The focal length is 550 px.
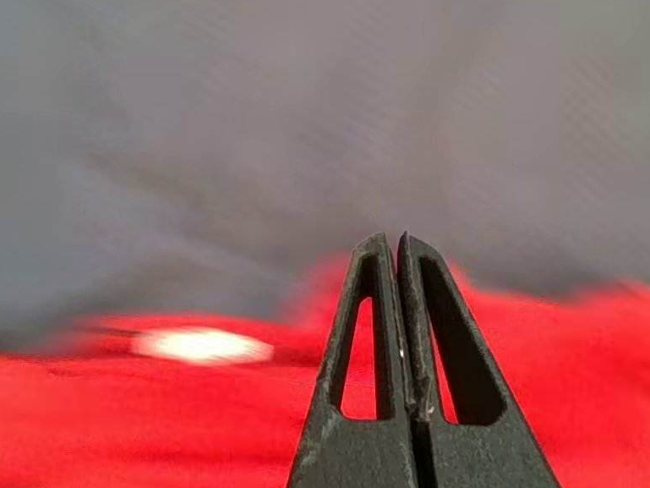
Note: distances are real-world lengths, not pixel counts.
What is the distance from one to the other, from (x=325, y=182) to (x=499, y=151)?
91 mm

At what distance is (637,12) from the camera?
1.096ft

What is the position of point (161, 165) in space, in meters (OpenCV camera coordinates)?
(-0.076, -0.036, 0.255)

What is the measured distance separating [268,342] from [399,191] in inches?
3.72

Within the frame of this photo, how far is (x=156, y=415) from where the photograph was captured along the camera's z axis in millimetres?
188

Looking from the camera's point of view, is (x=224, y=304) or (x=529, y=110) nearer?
(x=224, y=304)

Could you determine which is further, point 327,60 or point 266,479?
point 327,60

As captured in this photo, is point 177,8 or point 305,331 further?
point 177,8

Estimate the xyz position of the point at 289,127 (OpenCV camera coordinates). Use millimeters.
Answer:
(-17, -57, 269)

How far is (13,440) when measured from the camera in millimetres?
178

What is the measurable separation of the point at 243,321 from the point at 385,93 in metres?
0.142

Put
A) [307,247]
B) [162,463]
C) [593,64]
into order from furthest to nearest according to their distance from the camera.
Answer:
[593,64], [307,247], [162,463]

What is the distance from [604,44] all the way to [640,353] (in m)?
0.196

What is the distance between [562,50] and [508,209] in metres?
0.120

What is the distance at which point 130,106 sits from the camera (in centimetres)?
27.2

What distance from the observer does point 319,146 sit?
0.263 meters

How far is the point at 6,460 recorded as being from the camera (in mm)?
176

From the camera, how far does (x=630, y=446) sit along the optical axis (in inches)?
7.65

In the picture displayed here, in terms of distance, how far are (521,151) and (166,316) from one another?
0.188 meters

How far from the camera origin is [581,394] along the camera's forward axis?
203mm

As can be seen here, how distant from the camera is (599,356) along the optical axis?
210 mm

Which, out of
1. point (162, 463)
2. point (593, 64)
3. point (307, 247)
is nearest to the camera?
point (162, 463)

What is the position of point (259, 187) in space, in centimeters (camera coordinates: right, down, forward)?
(-3.0, -2.6, 25.1)
